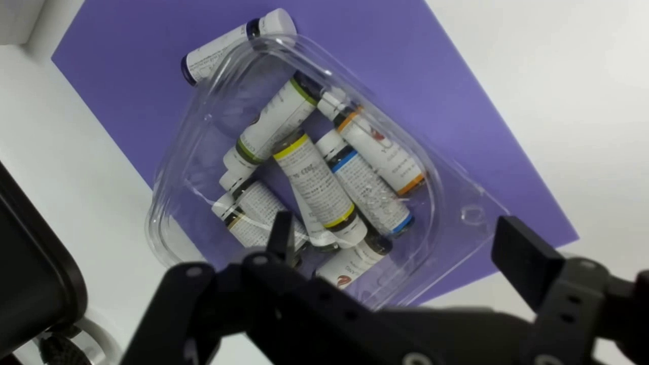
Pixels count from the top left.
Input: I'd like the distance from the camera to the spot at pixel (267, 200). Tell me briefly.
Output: 26.5 cm or so.
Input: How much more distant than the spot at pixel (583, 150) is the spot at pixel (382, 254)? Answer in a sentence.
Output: It's 4.1 cm farther away.
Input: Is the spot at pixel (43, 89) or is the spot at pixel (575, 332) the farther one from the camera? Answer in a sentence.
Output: That would be the spot at pixel (43, 89).
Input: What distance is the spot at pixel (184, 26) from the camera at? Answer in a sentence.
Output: The camera is 25.9 cm from the spot at pixel (184, 26).
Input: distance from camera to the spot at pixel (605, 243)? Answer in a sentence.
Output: I'd say 21.5 cm.
